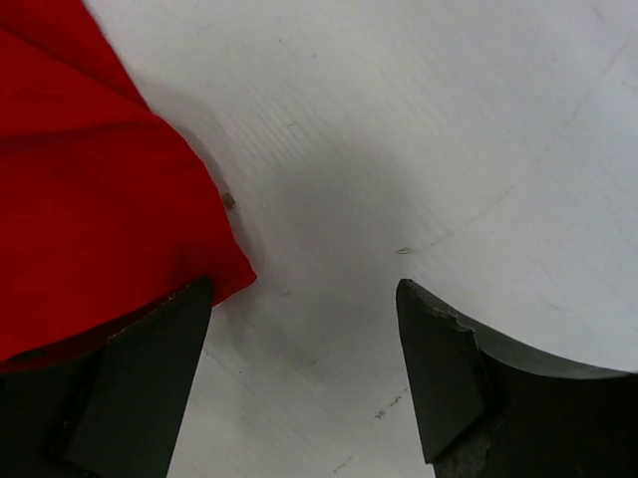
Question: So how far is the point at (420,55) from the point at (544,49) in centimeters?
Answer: 4.8 cm

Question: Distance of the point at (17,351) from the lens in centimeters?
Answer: 14.7 cm

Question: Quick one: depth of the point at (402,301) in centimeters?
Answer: 14.2 cm

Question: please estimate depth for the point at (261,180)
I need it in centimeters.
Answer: 15.4 cm

